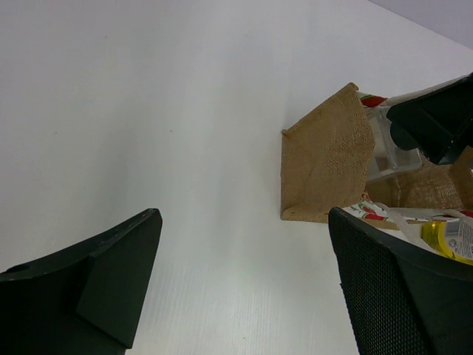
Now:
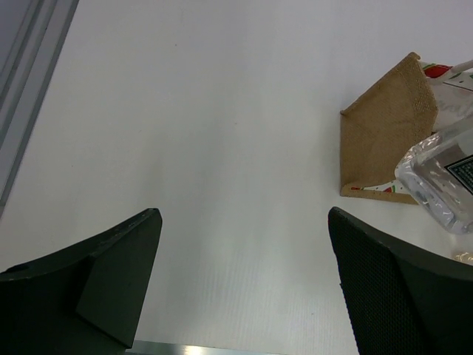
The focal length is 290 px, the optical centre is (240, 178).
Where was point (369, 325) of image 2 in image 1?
on the gripper
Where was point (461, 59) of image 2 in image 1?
[393, 88]
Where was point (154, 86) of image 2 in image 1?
[80, 90]
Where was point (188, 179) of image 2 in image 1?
[115, 198]
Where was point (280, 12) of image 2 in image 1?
[227, 23]
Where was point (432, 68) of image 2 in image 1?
[369, 98]
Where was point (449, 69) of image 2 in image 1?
[384, 100]
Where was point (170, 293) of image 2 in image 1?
hidden
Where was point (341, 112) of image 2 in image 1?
[283, 132]
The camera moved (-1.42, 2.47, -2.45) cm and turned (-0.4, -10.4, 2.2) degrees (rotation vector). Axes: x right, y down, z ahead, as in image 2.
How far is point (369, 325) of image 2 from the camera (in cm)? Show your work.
Same point in image 1: it moves with the camera, so can't triangulate
Depth by eye ≈ 10.0 cm
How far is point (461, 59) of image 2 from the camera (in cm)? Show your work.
Same point in image 1: (393, 88)
Lens distortion: small
Without the rotation = (393, 88) rotated by (0.4, 10.4, -2.2) degrees = (465, 67)
Disparity in y = 67 - 59 = 8 px, too small to triangulate
Depth by eye ≈ 52.7 cm
